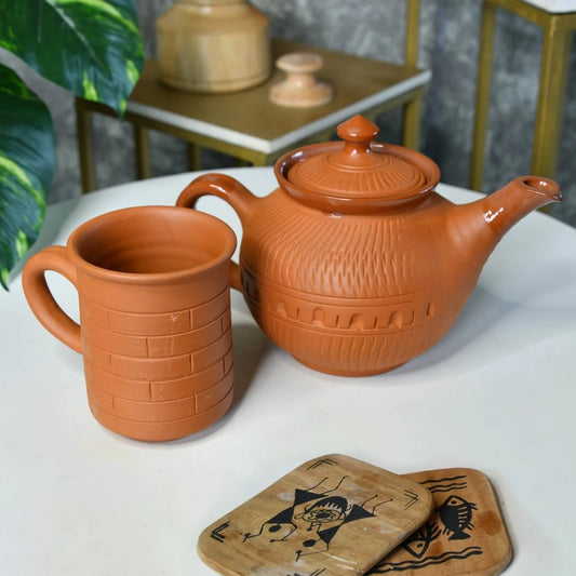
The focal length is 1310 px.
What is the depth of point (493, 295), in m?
0.843
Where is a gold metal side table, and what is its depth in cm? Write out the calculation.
Pixel: (257, 115)
Opposite edges: (79, 137), (429, 79)
Span in pixels = √((429 − 79)² + (137 − 79)²) = 355 px
Actual span ≈ 34.8 cm
Distance = focal length × actual span ÷ span in pixels = 1310 × 34.8 ÷ 355 = 128.4 cm
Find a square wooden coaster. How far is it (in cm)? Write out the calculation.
Pixel: (454, 530)
Opposite edges: (410, 575), (493, 489)
Span in pixels = √((493 − 410)² + (575 − 489)²) = 120 px
Actual span ≈ 5.7 cm
Distance = focal length × actual span ÷ span in pixels = 1310 × 5.7 ÷ 120 = 62.2 cm
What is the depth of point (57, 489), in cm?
66.1
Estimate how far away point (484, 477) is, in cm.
66.0
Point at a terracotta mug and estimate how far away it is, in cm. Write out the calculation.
Pixel: (146, 317)
Opposite edges: (118, 211), (176, 438)
Span in pixels = √((176 − 118)² + (438 − 211)²) = 234 px
Actual span ≈ 12.1 cm
Distance = focal length × actual span ÷ span in pixels = 1310 × 12.1 ÷ 234 = 67.7 cm
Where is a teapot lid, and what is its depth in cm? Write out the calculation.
Pixel: (357, 172)
Opposite edges: (275, 170), (439, 172)
Span in pixels = √((439 − 275)² + (172 − 170)²) = 164 px
Actual span ≈ 9.0 cm
Distance = focal length × actual span ÷ span in pixels = 1310 × 9.0 ÷ 164 = 71.9 cm
